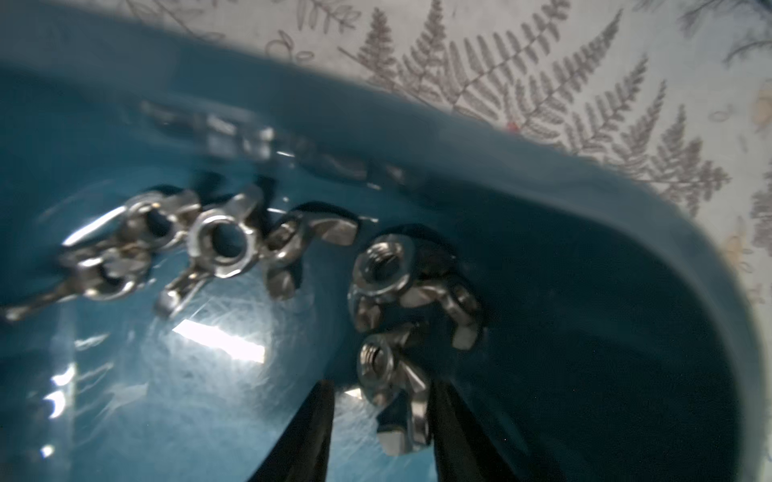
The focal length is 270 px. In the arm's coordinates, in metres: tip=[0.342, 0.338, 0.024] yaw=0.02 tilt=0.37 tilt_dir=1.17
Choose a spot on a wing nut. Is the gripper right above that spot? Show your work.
Wing nut: pixel (419, 406)
Where the gripper would land: (383, 395)
Error right in the image ≈ 0.010 m
Error up in the image ≈ 0.002 m
Image right, in the arm's axes = (cos(yaw), sin(yaw)) = (cos(0.02), sin(0.02)) = (1.000, 0.020)
Image up, in the arm's axes = (-sin(yaw), cos(yaw)) = (-0.020, 1.000)
Move = error right × image right + error up × image up = 0.010 × (1.000, 0.020) + 0.002 × (-0.020, 1.000) = (0.010, 0.002) m
New position = tip + move = (0.342, 0.338) + (0.010, 0.002) = (0.352, 0.340) m
Distance to move = √(0.010² + 0.002²) = 0.010 m
Lined up (within 0.02 m)? 0.010 < 0.02, so yes
